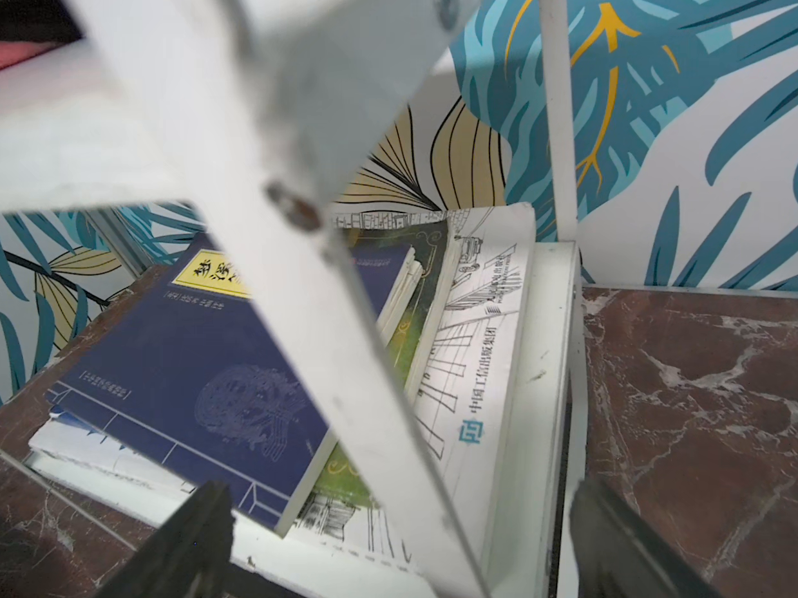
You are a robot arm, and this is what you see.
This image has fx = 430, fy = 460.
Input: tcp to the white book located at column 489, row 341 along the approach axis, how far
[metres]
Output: 0.11 metres.
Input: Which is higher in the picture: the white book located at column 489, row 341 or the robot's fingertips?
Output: The white book located at column 489, row 341.
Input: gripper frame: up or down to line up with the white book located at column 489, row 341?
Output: Down.
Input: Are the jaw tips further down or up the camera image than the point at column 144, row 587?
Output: Up.
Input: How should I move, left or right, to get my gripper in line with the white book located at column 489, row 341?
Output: Right.
